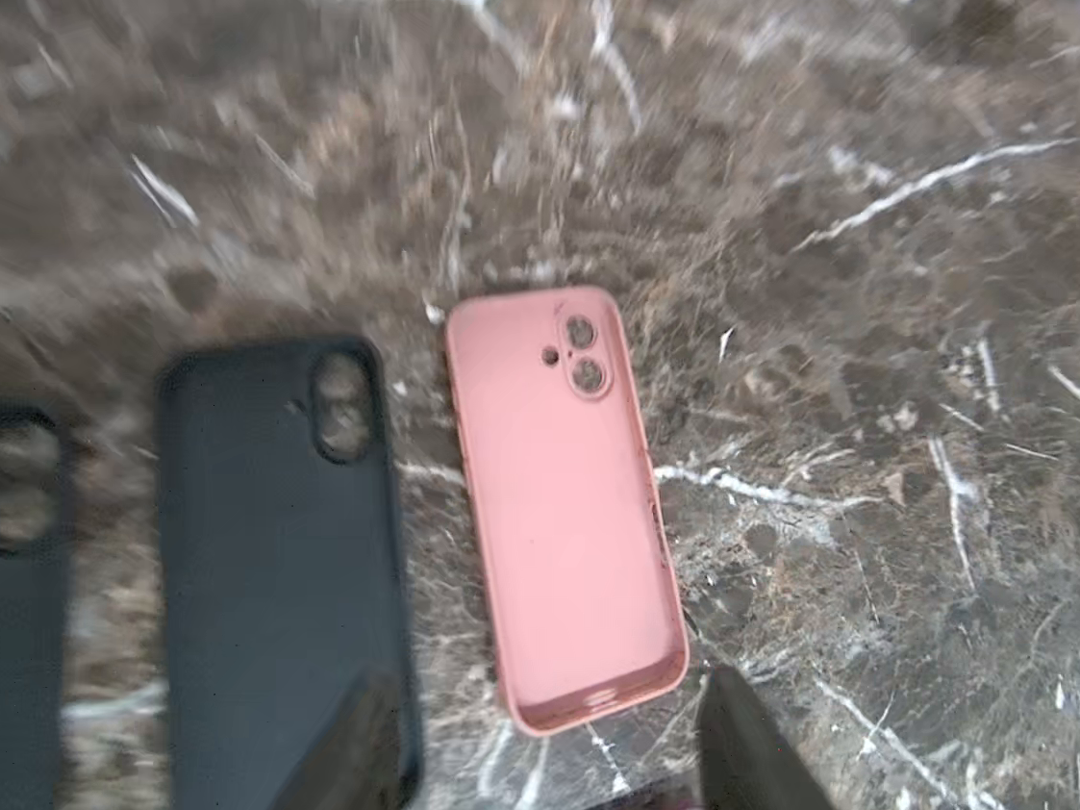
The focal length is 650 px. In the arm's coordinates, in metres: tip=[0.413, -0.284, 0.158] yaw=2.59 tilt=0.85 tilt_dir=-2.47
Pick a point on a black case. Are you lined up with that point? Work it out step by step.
Black case: at (280, 525)
Going straight down, the gripper lands at: (388, 635)
Gap right in the picture ≈ -0.038 m
Gap up in the picture ≈ 0.033 m
Picture right, in the arm's axes = (cos(yaw), sin(yaw)) = (cos(2.59), sin(2.59)) = (-0.852, 0.524)
Picture up, in the arm's axes = (-sin(yaw), cos(yaw)) = (-0.524, -0.852)
Move = gap right · picture right + gap up · picture up = -0.038 · (-0.852, 0.524) + 0.033 · (-0.524, -0.852) = (0.015, -0.048) m
Target = tip + move = (0.413, -0.284) + (0.015, -0.048) = (0.428, -0.332) m
Length of the move = √(0.015² + (-0.048)²) = 0.050 m
Lined up (within 0.02 m)? 0.050 ≥ 0.02, so no
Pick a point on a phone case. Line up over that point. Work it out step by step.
Phone case: at (556, 449)
Going straight down, the gripper lands at: (388, 635)
Gap right in the picture ≈ 0.062 m
Gap up in the picture ≈ 0.062 m
Picture right, in the arm's axes = (cos(yaw), sin(yaw)) = (cos(2.59), sin(2.59)) = (-0.852, 0.524)
Picture up, in the arm's axes = (-sin(yaw), cos(yaw)) = (-0.524, -0.852)
Move = gap right · picture right + gap up · picture up = 0.062 · (-0.852, 0.524) + 0.062 · (-0.524, -0.852) = (-0.085, -0.020) m
Target = tip + move = (0.413, -0.284) + (-0.085, -0.020) = (0.328, -0.304) m
Length of the move = √((-0.085)² + (-0.020)²) = 0.087 m
Lined up before moving (within 0.02 m)? 0.087 ≥ 0.02, so no
